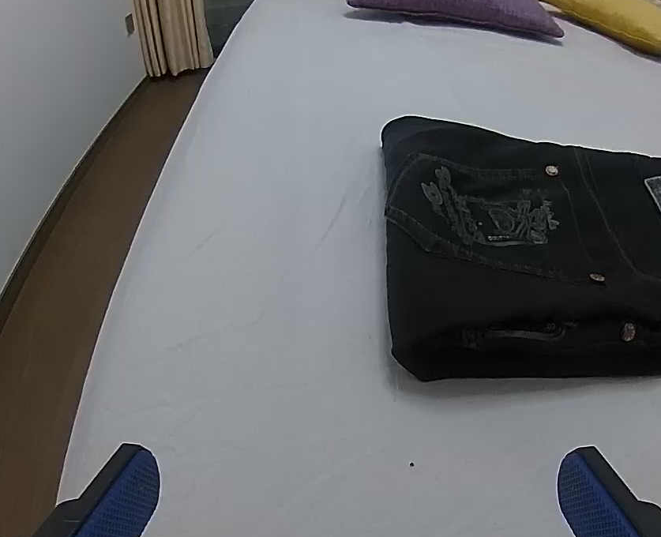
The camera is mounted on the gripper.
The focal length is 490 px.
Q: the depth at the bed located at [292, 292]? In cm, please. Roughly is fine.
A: 35 cm, roughly.
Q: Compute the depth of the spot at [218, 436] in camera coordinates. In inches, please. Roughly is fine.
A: Its depth is about 10 in.
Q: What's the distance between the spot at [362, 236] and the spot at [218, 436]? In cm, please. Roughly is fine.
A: My estimate is 20 cm.
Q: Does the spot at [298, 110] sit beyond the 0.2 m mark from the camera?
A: Yes.
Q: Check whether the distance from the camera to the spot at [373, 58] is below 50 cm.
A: No.
